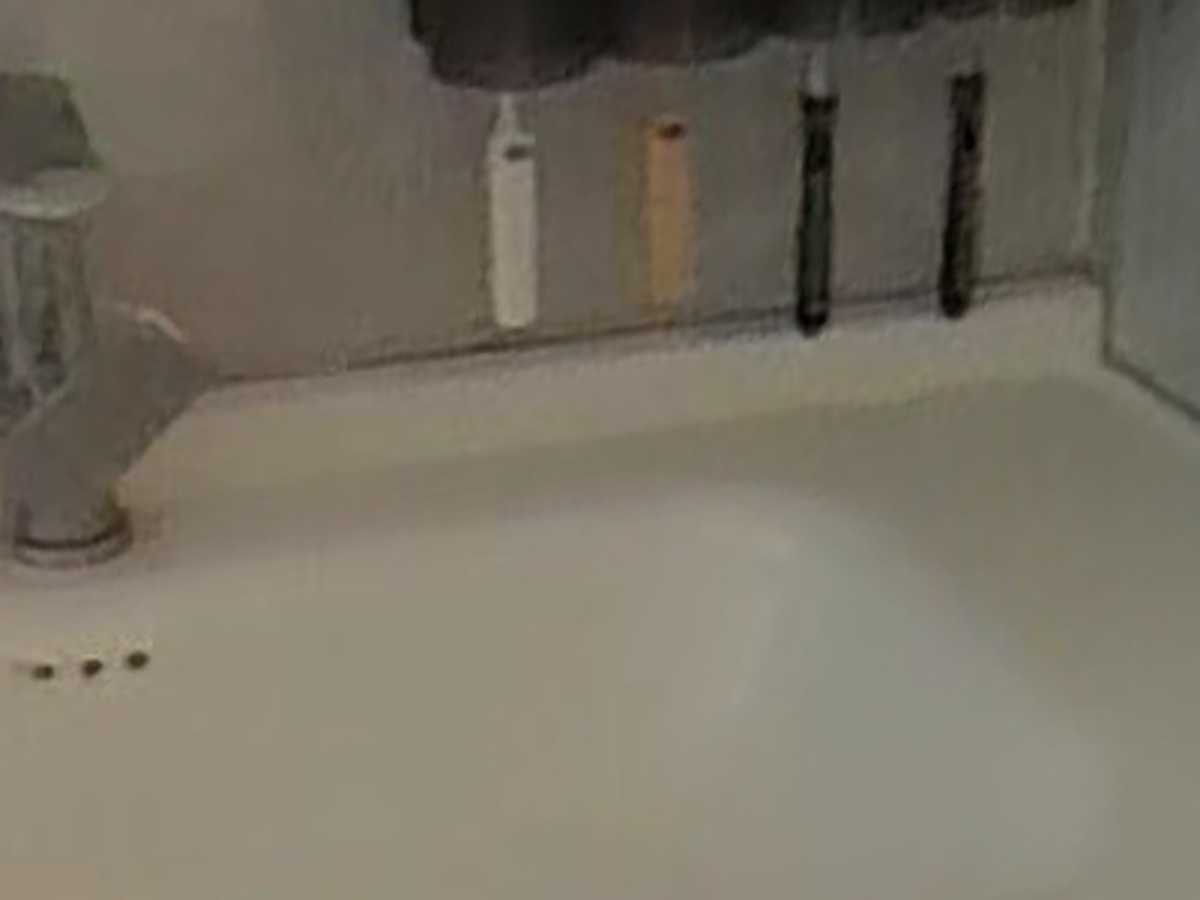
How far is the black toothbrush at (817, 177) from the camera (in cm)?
98.6
